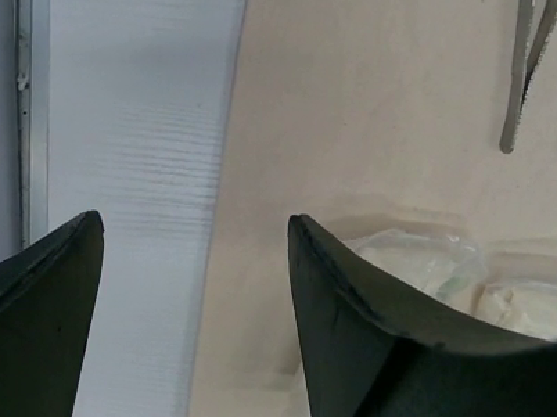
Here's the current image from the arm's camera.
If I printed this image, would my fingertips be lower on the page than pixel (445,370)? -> no
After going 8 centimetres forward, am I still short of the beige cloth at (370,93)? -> yes
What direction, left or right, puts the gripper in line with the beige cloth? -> right
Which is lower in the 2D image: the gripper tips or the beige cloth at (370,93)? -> the gripper tips
